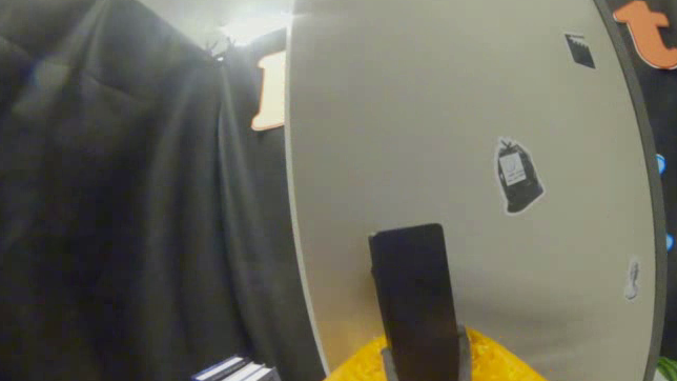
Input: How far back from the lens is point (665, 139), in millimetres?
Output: Approx. 344 mm
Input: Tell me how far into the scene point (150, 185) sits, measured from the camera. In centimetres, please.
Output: Approx. 84.8 cm
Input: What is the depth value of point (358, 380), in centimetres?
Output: Approx. 10.0 cm
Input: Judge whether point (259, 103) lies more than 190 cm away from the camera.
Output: No
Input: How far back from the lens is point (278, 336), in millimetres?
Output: Approx. 833 mm
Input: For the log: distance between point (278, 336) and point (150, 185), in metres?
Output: Approx. 0.561 m
